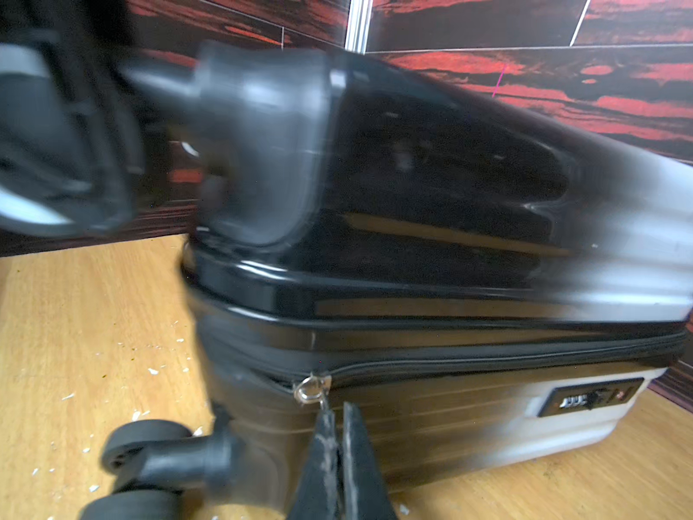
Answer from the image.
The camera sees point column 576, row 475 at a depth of 29.4 centimetres.
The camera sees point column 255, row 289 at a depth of 9.7 centimetres.
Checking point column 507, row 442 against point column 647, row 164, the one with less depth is point column 647, row 164.
